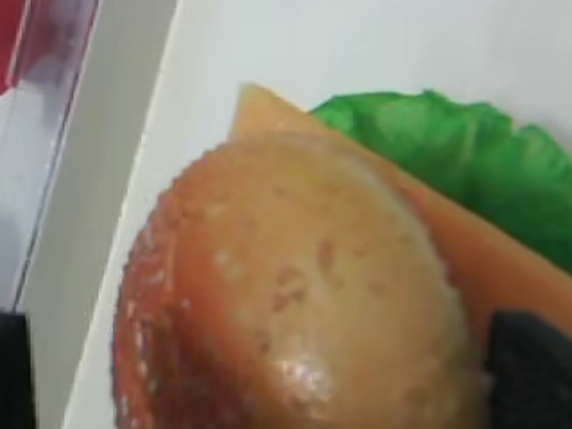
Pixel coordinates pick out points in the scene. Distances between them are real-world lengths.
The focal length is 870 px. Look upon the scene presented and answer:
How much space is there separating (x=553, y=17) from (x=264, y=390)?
0.136 metres

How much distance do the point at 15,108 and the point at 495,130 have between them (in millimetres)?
170

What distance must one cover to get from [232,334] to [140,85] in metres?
0.178

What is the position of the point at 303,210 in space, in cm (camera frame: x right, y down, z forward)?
(0.2, 0.0, 11.4)

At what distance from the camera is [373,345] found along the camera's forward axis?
0.107 meters

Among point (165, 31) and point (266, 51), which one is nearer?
point (266, 51)

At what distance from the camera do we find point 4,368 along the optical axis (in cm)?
10.7

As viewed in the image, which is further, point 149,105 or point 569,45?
point 149,105

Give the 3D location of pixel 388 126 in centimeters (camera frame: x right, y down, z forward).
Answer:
(2.3, -2.0, 20.1)

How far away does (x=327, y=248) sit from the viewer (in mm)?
111

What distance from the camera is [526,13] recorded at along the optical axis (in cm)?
21.1

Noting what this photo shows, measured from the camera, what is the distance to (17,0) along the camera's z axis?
282mm

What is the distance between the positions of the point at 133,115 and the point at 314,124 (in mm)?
117

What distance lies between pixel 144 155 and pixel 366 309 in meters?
0.182

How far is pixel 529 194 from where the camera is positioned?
18.2cm

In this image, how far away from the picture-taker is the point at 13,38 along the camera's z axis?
28.3cm

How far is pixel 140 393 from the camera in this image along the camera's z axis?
0.122 m

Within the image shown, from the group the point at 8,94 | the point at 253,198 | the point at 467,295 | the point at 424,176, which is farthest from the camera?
the point at 8,94

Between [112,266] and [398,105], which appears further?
[112,266]

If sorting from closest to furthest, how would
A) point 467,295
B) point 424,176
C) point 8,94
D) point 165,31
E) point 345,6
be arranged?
point 467,295 < point 424,176 < point 345,6 < point 165,31 < point 8,94

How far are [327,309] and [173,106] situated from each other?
17.7 centimetres

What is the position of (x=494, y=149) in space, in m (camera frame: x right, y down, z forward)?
(0.044, -0.014, 0.187)

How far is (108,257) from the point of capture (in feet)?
0.929
